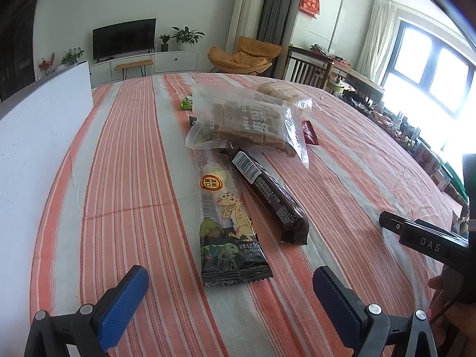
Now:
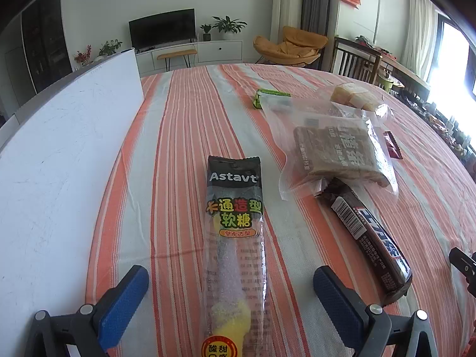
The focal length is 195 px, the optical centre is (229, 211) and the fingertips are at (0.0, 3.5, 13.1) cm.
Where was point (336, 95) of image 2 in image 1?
[259, 89]
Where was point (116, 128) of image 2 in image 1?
[67, 130]
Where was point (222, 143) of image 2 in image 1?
[147, 137]
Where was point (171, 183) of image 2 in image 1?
[103, 168]
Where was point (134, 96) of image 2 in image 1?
[84, 104]
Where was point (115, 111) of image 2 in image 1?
[67, 116]
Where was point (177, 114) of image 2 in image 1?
[117, 118]
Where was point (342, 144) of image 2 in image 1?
[250, 117]
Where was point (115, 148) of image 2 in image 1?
[65, 146]
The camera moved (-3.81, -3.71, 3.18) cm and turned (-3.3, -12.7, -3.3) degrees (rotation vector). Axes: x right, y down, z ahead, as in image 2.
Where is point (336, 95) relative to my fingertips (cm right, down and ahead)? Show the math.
In image 1: (259, 89)
Lens distortion: too large to triangulate
Estimated depth ≈ 21.5 cm
Right of the camera ≈ 15.5 cm
Down from the camera ≈ -16.9 cm
From the fingertips = (right, down, depth) - fingertips = (15.5, -16.9, 21.5) - (0.0, 3.5, 13.1) = (15.5, -20.4, 8.4) cm
Between the fingers? no
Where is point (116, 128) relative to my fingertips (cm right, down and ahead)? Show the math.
In image 1: (67, 130)
Lens distortion: too large to triangulate
Estimated depth ≈ 17.5 cm
Right of the camera ≈ -12.5 cm
Down from the camera ≈ -9.2 cm
From the fingertips = (right, down, depth) - fingertips = (-12.5, -9.2, 17.5) - (0.0, 3.5, 13.1) = (-12.5, -12.7, 4.4) cm
Between the fingers? no
